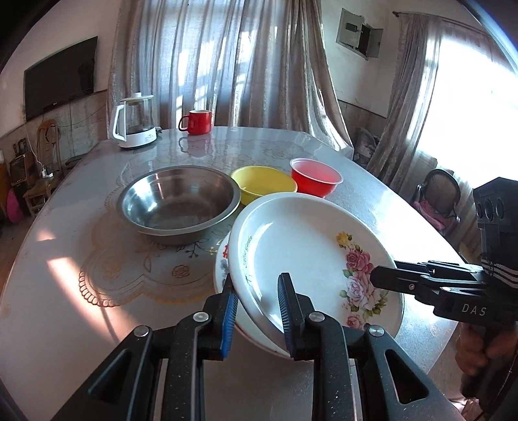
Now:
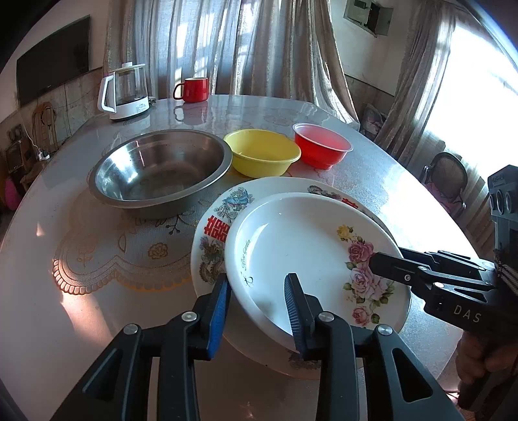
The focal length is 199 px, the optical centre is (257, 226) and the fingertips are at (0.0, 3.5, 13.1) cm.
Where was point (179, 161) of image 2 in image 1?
[194, 195]
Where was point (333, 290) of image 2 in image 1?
[330, 296]
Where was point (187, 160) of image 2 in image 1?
[202, 194]
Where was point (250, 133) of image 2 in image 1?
[252, 170]
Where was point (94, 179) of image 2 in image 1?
[121, 207]
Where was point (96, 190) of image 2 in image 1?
[123, 216]
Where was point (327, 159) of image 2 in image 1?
[320, 192]
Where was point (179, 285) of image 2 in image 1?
[201, 298]
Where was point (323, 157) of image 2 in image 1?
[316, 190]
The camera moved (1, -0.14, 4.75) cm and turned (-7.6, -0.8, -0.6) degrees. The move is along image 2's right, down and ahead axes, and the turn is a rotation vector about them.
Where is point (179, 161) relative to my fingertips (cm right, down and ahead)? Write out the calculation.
Match in image 1: (194, 195)
Lens distortion: too large to triangulate
Estimated depth ≈ 25.5 cm
Right of the camera ≈ -11.0 cm
Down from the camera ≈ -9.2 cm
Offset = (right, down, depth) − fingertips = (-11.0, -9.2, 25.5) − (0.0, 3.5, 13.1) = (-11.0, -12.7, 12.4) cm
Between the fingers? no
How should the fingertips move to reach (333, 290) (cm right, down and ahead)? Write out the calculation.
Match in image 1: (330, 296)
Lens distortion: too large to triangulate
Estimated depth ≈ 14.7 cm
Right of the camera ≈ 6.2 cm
Down from the camera ≈ 5.2 cm
Offset = (right, down, depth) − fingertips = (6.2, 5.2, 14.7) − (0.0, 3.5, 13.1) = (6.2, 1.7, 1.6) cm
Between the fingers? no
